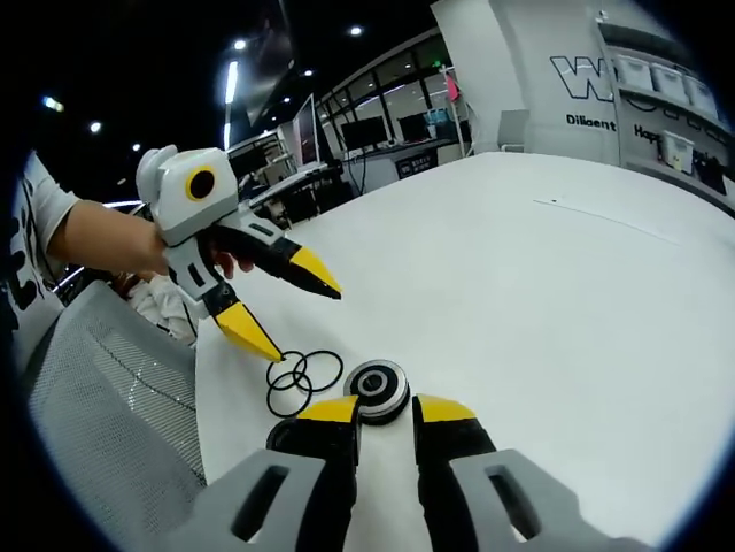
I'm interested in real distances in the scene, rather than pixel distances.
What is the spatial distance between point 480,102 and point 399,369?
100.71 inches

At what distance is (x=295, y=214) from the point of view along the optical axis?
3.128m

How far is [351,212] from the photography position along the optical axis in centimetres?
55.2

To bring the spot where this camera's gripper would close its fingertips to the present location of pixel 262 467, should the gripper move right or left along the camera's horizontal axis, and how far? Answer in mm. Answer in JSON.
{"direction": "left", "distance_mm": 36}

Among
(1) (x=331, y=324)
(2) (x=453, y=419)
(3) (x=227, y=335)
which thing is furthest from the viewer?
(1) (x=331, y=324)

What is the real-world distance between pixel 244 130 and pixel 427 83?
3.490 m

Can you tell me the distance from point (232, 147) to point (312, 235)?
16.742 ft

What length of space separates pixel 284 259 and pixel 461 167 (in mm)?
703

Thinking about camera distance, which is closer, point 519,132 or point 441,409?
point 441,409

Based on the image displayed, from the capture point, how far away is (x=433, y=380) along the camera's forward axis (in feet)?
0.508

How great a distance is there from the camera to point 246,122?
3339mm

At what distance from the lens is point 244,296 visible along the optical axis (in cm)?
35.0

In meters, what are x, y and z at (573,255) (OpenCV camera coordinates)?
(0.223, -0.031, 0.210)

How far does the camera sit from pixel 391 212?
0.474m

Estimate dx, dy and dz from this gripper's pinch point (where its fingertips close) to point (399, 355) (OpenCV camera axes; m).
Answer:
(0.013, -0.006, 0.056)

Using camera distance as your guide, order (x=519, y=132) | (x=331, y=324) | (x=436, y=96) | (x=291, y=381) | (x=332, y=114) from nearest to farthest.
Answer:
(x=291, y=381), (x=331, y=324), (x=519, y=132), (x=436, y=96), (x=332, y=114)

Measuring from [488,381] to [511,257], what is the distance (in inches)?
6.31

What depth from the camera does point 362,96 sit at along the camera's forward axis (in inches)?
134.22

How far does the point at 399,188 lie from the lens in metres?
0.624

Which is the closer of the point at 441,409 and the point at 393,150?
the point at 441,409

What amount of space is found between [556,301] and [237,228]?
0.285 meters

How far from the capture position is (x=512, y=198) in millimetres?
388

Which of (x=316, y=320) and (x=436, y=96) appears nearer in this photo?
(x=316, y=320)

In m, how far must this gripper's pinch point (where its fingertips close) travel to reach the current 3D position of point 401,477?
0.052

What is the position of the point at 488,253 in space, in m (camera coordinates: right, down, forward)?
(0.129, -0.034, 0.261)

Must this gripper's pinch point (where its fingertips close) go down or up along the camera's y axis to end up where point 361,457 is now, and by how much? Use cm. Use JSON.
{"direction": "down", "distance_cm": 4.4}

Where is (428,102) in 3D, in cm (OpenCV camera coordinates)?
(73.9, -258.8, 274.9)
